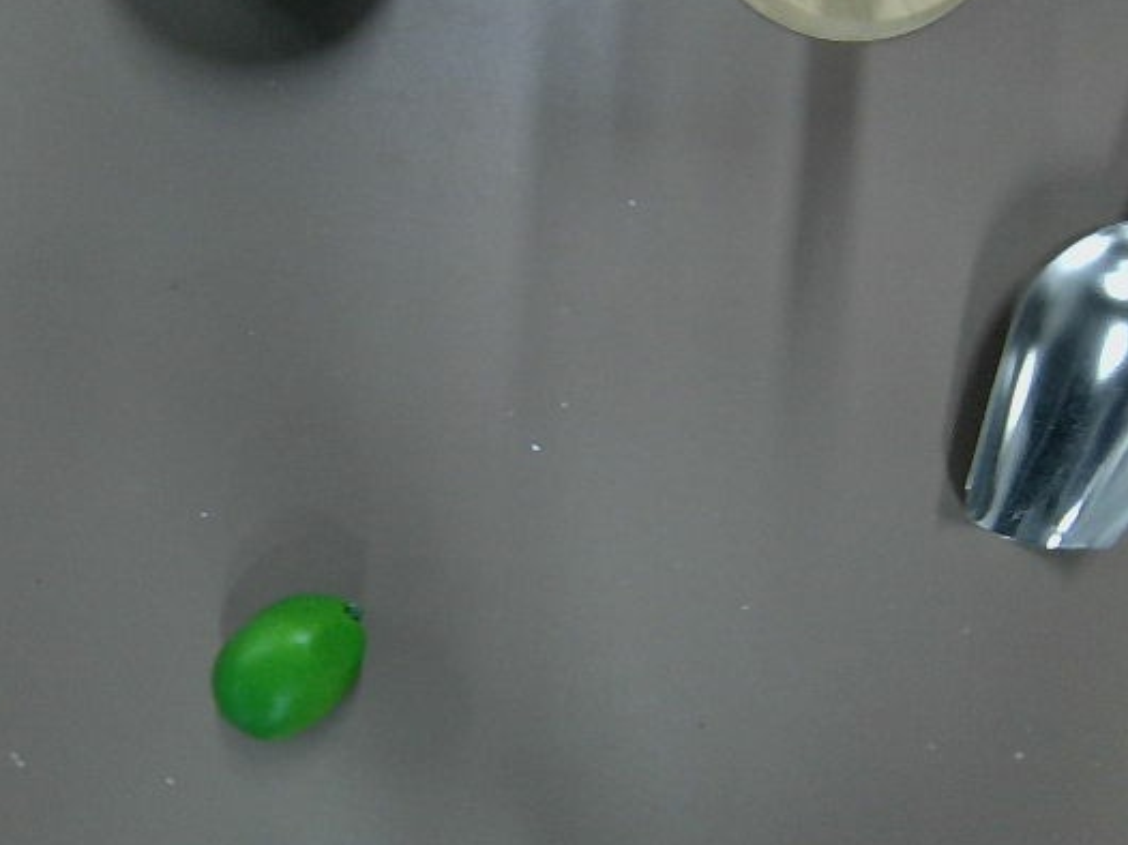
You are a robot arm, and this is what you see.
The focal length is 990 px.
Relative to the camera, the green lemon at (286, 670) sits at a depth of 16.1 in.
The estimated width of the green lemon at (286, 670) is 2.7 in.
